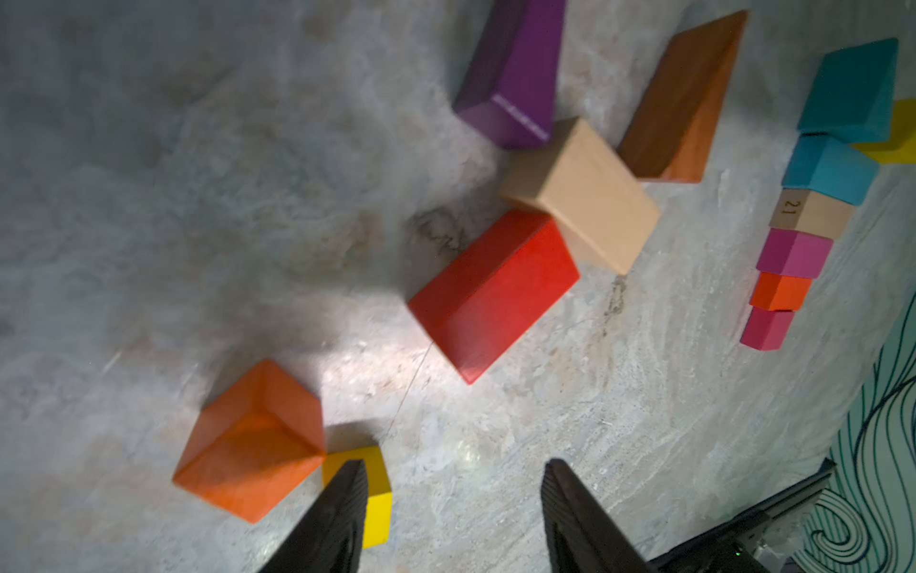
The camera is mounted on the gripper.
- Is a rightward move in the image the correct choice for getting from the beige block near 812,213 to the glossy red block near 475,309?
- no
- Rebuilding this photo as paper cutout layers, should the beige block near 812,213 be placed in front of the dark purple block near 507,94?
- no
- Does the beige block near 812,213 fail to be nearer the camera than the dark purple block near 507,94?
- yes
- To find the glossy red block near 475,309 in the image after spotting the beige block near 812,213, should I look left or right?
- left
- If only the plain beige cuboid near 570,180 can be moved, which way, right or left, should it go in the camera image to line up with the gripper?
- left
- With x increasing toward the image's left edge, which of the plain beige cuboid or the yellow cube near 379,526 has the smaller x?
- the plain beige cuboid
